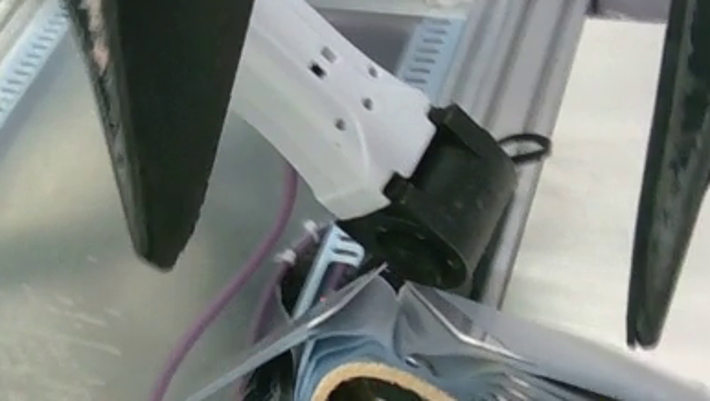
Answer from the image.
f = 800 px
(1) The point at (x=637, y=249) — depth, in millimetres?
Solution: The point at (x=637, y=249) sits about 120 millimetres away.
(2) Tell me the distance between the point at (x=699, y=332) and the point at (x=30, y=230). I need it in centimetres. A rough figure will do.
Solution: I get 49 centimetres.
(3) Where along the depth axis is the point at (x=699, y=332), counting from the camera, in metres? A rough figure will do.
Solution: Around 0.48 metres.
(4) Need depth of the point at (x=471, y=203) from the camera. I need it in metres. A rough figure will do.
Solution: The point at (x=471, y=203) sits about 0.41 metres away.
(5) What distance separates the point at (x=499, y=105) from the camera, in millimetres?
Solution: Approximately 609 millimetres.
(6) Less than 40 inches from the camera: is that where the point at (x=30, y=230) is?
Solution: Yes
